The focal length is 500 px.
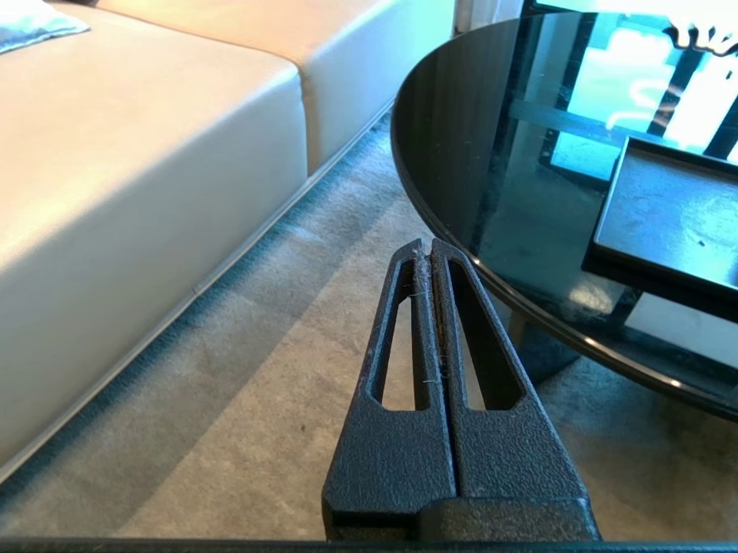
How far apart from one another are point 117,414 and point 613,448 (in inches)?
33.41

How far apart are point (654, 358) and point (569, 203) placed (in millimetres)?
222

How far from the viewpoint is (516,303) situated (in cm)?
48.4

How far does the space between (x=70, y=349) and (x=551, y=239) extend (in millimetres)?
636

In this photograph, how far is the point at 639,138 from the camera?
0.655m

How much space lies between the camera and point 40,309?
62.0cm

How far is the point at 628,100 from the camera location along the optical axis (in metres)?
0.771

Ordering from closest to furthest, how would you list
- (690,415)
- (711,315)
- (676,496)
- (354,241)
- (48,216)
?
(711,315) < (48,216) < (676,496) < (690,415) < (354,241)

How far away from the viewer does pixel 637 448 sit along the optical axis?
82.3cm

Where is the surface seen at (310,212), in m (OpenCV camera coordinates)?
(-0.144, -0.158, 1.263)

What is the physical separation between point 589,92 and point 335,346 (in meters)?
0.631

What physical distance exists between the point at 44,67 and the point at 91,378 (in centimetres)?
52.5

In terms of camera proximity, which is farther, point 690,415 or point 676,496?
point 690,415

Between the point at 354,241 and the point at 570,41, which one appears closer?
the point at 570,41

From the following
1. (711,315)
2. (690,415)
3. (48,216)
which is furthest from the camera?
(690,415)

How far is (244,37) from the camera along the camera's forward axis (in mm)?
988

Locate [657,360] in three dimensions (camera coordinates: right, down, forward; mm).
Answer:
(258, 76, 437)

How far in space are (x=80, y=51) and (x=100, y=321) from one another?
20.25 inches

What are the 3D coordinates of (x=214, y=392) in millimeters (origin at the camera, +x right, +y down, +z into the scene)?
(-278, 211, 906)

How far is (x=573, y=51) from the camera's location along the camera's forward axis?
890 mm

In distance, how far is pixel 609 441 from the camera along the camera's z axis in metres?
0.833

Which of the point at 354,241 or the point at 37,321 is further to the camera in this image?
the point at 354,241

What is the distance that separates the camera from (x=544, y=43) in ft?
2.977
